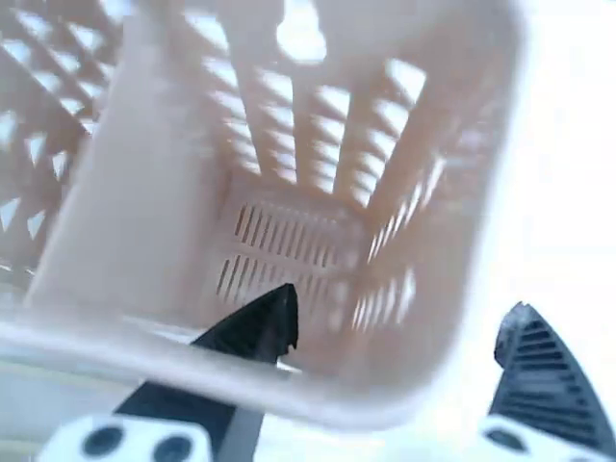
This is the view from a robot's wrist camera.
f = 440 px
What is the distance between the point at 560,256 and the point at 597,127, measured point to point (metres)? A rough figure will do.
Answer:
0.08m.
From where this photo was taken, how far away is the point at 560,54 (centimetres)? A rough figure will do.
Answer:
25cm.
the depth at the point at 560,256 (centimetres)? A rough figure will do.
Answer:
24cm.
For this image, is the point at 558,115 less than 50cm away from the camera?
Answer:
Yes.
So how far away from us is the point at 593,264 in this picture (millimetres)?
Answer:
237mm.
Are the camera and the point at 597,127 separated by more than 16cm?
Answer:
Yes.
